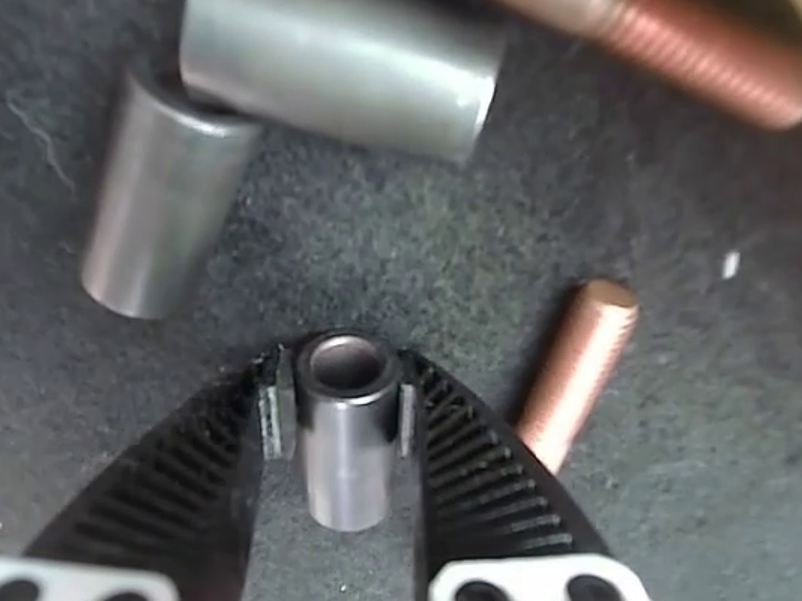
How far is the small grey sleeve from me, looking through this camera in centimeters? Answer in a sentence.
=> The small grey sleeve sits about 11.8 cm away.
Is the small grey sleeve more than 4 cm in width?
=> no
